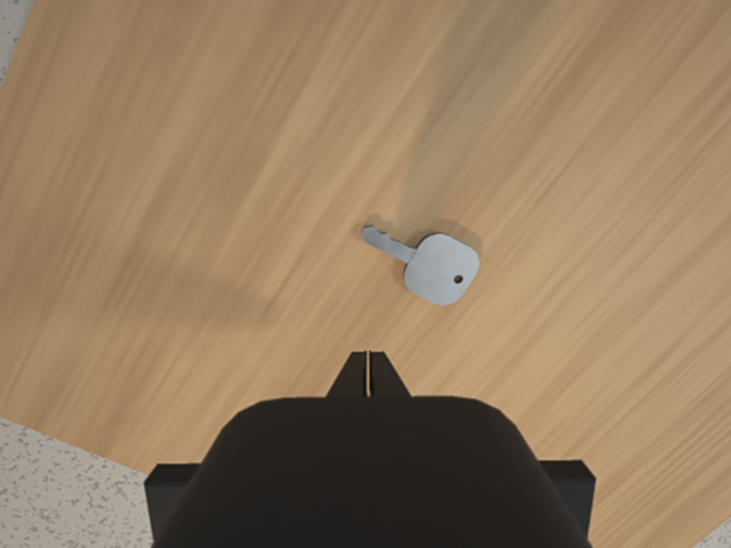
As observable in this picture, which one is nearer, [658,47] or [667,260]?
[658,47]

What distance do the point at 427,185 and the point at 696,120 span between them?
4.19 inches

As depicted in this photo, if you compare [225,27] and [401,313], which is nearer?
[225,27]

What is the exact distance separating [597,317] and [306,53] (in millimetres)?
164

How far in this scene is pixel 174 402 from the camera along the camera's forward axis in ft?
0.562

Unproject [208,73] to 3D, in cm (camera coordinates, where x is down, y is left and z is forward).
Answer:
(-6.8, 5.3, 12.9)

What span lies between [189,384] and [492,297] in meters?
0.140

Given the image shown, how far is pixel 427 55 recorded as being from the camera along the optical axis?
13.2 cm

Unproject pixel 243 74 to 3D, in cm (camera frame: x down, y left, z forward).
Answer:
(-6.8, 4.2, 13.0)

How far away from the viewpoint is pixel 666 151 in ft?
0.490

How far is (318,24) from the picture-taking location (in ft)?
0.414

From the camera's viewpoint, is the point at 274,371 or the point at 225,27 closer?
the point at 225,27

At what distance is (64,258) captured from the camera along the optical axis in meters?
0.146

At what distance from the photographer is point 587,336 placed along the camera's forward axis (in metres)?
0.176

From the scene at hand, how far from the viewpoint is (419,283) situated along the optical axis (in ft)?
0.514

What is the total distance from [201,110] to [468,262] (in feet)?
0.377

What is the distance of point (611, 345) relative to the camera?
178 millimetres
